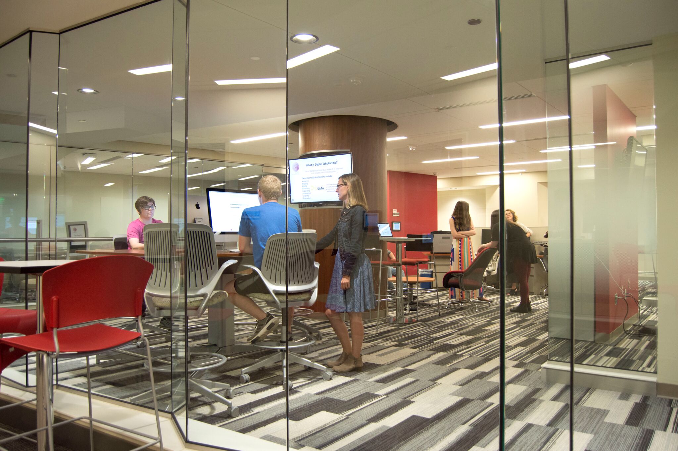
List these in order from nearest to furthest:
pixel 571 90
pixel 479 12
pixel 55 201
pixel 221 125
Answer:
pixel 571 90 → pixel 221 125 → pixel 479 12 → pixel 55 201

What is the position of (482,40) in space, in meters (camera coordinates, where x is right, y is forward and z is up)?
(0.81, 2.61, 1.04)

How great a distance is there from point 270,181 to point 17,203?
3.19 m

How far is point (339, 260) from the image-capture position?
3145mm

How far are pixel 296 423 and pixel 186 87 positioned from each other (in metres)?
2.02

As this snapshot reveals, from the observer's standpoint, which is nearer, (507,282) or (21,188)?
(507,282)

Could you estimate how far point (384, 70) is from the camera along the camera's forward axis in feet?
11.8

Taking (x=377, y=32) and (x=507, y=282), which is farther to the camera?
(x=377, y=32)

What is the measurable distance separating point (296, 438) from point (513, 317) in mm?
1373

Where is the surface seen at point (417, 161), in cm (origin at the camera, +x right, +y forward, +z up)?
(48, 284, 39)

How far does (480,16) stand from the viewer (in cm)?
303

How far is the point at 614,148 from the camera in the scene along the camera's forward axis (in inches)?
106

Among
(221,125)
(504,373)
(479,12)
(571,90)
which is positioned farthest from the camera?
(479,12)

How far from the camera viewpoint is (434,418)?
2.72 meters

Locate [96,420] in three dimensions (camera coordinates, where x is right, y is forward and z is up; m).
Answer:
(-1.25, 2.39, -1.00)

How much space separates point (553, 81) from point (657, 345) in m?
1.91

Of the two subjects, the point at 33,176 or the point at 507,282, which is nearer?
the point at 507,282

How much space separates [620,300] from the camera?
273cm

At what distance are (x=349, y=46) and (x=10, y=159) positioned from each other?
3.33 m

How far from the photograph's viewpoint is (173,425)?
268 centimetres

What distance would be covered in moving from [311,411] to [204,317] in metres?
0.87

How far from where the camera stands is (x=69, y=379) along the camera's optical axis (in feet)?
11.0

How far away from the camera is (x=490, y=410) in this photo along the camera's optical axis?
2752 millimetres
